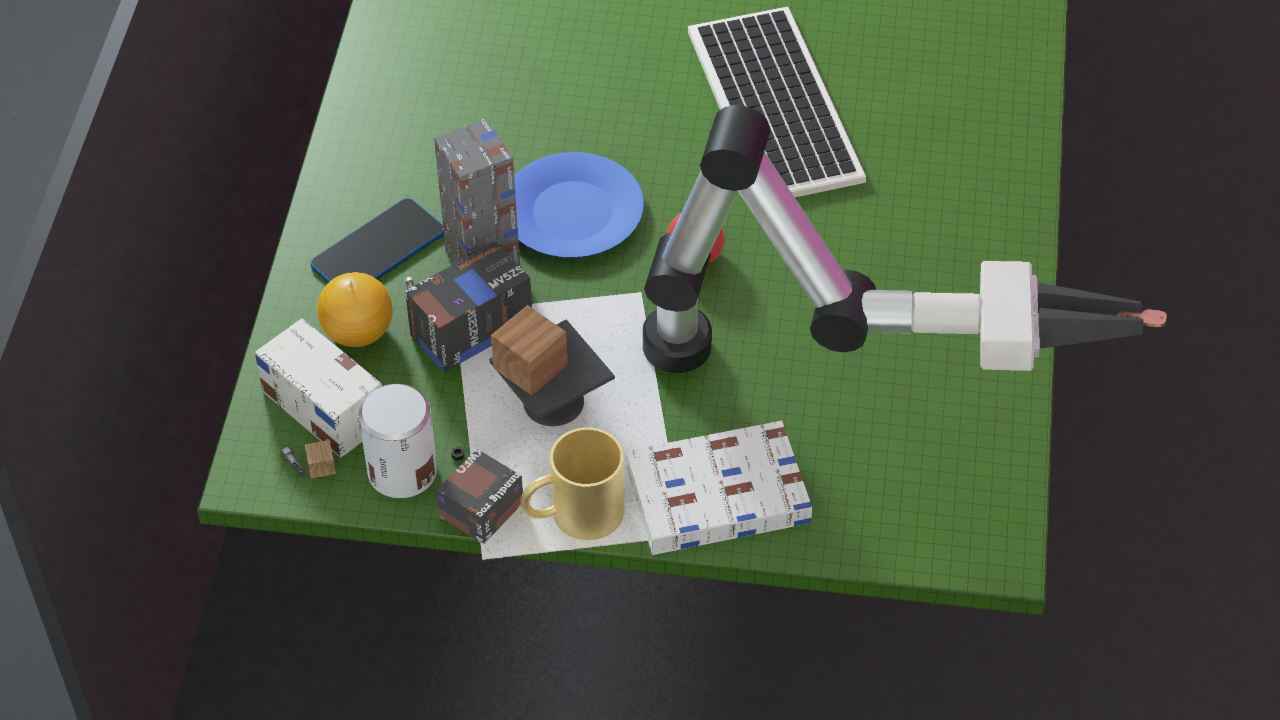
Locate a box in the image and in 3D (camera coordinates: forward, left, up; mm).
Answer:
(480, 496), at (2544, 165, -141)

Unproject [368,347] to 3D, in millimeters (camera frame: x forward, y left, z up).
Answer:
(2735, 302, 14)

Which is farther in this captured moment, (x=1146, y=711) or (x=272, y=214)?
(x=272, y=214)

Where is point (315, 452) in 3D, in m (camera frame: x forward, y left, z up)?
(2.610, 0.344, -0.098)

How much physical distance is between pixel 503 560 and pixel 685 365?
34.17 inches

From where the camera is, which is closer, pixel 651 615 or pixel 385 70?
pixel 385 70

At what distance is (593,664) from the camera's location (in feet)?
11.058

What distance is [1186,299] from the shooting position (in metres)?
3.775

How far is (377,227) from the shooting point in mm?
2837

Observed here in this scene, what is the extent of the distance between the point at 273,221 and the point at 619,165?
0.885m

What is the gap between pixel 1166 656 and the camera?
337.2cm

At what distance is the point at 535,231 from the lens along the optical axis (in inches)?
111.45

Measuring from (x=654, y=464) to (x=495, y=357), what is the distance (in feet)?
0.669

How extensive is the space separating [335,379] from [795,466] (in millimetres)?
497

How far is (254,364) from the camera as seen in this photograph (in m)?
2.721

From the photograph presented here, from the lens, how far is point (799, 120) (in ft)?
9.610

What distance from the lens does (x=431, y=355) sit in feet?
8.908

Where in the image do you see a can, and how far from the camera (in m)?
[398,440], 2.522 m

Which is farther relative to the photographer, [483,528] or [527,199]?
[527,199]
